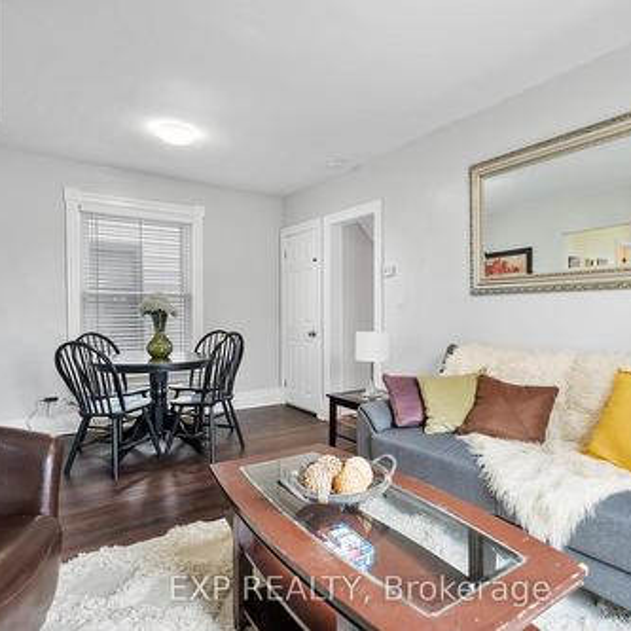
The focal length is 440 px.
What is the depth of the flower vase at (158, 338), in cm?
335.4
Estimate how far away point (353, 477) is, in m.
1.427
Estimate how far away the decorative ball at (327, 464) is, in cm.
149.3
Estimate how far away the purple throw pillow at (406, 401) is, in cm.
260.4
